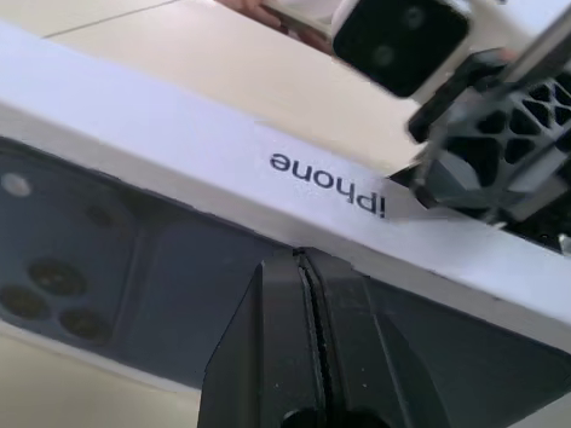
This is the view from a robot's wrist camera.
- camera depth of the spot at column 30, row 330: 0.140 m.
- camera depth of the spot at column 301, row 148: 0.117 m.
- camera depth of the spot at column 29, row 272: 0.121 m.
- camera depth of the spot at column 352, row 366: 0.063 m.
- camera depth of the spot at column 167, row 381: 0.153 m.
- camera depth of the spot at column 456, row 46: 0.175 m.
